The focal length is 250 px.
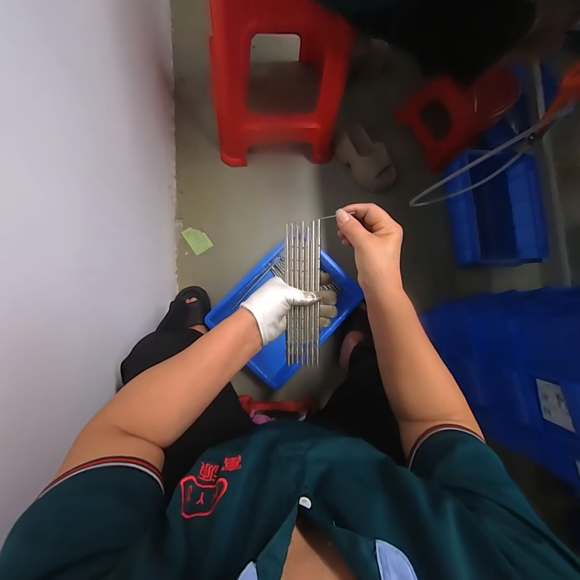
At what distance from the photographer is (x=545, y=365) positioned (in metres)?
0.428

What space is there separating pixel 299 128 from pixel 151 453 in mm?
852

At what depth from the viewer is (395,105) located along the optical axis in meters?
0.905

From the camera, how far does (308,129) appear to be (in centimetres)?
77.0

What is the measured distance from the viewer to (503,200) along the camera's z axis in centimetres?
99.8

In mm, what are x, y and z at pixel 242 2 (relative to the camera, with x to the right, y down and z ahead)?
(-86, -517, 450)

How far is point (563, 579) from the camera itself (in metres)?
0.159

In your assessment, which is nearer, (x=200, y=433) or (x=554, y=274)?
(x=200, y=433)

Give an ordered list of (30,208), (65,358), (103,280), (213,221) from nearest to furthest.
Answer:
(30,208)
(65,358)
(103,280)
(213,221)

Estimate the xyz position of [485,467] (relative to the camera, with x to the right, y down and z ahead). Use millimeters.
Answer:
(196, 178, 250)

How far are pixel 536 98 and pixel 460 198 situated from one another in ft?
1.125

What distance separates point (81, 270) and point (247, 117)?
567 mm

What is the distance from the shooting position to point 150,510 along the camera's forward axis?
0.194 m

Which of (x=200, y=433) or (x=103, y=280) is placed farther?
(x=103, y=280)

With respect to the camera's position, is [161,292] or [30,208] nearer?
[30,208]

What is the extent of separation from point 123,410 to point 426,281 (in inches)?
43.76

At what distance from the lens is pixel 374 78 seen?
912mm

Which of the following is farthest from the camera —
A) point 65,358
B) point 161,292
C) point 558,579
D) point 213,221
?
point 213,221

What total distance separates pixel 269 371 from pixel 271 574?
64.2 cm

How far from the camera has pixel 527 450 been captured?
0.515 metres

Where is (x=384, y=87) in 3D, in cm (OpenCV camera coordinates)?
(34.5, -73.7, 90.9)

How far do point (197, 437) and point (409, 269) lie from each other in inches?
41.28

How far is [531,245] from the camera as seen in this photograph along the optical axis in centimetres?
93.5
